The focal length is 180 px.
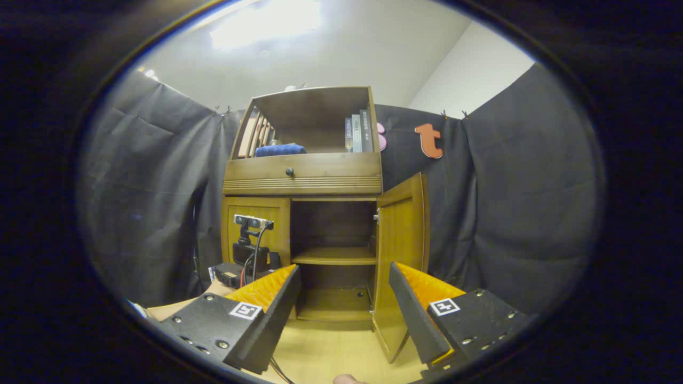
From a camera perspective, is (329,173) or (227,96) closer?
(329,173)

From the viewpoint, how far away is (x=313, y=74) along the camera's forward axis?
5.608 feet

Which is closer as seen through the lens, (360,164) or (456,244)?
(360,164)

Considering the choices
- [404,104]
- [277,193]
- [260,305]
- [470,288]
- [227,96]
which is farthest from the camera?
[404,104]

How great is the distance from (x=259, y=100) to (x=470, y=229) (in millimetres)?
1476

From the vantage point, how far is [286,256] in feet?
1.63

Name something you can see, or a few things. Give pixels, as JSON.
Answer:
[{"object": "pale wood floor", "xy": [330, 352]}]

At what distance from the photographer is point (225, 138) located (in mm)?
909

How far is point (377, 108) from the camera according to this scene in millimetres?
1049

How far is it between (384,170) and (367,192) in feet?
1.67

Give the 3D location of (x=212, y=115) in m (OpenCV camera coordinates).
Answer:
(-0.884, -0.622, 0.792)

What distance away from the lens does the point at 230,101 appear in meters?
1.76

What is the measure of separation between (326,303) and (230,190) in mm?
678

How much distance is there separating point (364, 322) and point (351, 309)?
0.338 ft

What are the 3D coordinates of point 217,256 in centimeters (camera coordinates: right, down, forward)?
(-73.0, 40.0, 75.4)

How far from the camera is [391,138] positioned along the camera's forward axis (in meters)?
1.01

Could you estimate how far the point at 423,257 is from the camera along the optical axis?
8.25 inches

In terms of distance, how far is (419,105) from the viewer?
6.537ft
